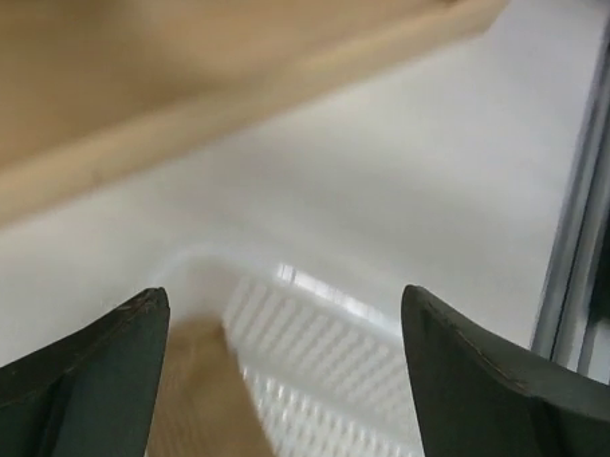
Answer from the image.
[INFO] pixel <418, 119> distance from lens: 0.53 m
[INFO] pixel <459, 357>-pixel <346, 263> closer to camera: Pixel <459, 357>
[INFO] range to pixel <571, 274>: 0.49 m
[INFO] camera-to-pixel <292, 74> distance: 0.45 m
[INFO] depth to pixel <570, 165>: 0.55 m
